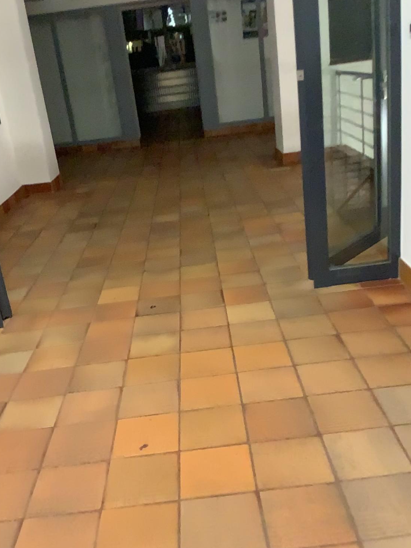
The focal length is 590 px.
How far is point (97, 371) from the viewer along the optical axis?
109 inches

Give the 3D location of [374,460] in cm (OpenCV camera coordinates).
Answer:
(56, 62, 196)

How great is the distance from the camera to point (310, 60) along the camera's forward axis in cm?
300

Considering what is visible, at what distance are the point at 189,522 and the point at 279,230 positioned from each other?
116 inches

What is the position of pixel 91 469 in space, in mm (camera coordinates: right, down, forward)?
(-402, 689, 2088)

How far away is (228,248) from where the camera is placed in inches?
167

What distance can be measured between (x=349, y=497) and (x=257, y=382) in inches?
29.9

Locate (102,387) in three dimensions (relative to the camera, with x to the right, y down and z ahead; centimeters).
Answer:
(-45, 50, 261)

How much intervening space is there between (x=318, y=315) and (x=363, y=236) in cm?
121

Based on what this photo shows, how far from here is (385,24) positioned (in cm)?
291

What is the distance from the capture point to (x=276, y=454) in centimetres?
205

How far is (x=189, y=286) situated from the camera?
3.63 meters

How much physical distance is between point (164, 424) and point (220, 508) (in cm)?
53

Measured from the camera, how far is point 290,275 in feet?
11.9

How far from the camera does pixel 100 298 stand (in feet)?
11.9

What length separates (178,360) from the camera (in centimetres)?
278

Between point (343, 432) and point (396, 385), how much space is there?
37cm
